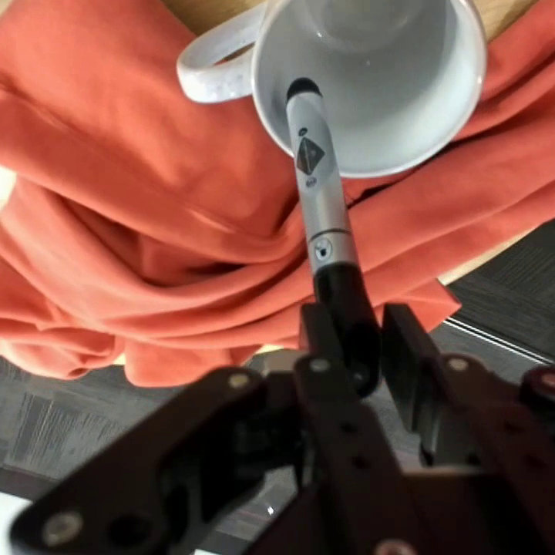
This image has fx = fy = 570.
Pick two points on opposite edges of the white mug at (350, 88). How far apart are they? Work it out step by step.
Actual span ≈ 12.3 cm
Edges: (183, 88), (481, 88)
Apparent span = 481 − 183 = 298 px
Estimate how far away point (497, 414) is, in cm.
10.1
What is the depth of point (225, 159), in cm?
33.1
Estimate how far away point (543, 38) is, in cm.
30.1
